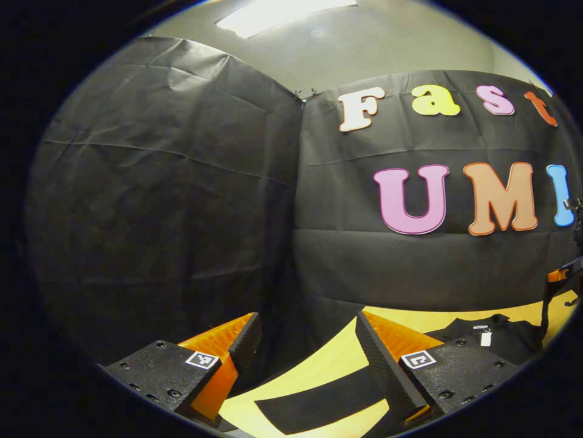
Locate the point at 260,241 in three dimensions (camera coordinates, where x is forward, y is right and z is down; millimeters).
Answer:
(760, -124, 100)

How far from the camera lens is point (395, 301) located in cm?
63.6

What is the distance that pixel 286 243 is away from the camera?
909 mm

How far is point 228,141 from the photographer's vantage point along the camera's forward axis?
64.4 cm

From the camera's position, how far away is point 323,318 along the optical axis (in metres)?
0.840

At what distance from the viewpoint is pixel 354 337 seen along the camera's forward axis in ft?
1.428

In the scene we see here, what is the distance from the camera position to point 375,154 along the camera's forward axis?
2.557 feet

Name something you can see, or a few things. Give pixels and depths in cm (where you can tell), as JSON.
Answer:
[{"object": "garment", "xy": [498, 340]}, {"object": "black booth wall", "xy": [165, 200], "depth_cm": 43.6}, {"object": "table", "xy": [336, 364], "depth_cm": 32.4}]

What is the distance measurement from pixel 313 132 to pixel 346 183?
1.518ft

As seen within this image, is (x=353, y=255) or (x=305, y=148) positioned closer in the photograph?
(x=353, y=255)

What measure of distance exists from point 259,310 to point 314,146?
0.992 meters

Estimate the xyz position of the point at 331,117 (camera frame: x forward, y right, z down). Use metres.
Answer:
(0.974, 0.219, -0.680)

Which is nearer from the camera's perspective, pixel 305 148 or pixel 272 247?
pixel 272 247

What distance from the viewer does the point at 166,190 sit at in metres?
0.439

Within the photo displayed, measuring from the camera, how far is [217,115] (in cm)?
58.9

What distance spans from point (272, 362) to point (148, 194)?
942 mm

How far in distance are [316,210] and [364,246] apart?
0.322 m

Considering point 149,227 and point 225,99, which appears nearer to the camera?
point 149,227
